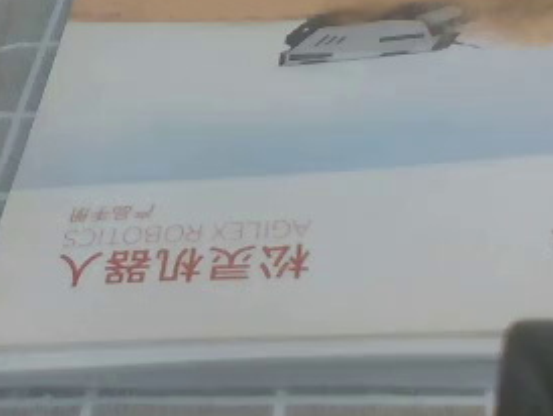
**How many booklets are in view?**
Just one.

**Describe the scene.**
A pale booklet with printing that appears upside down lies on a surface with a grid of light lines. Its cover shows a grey-white vehicle-like object against a sandy area, with a white and blue band and text below. A dark object pokes into the lower right corner.

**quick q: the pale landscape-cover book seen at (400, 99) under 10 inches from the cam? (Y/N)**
N

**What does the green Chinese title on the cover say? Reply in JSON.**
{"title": "松灵机器人", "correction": "The title is red, not green."}

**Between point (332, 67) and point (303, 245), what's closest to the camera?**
point (303, 245)

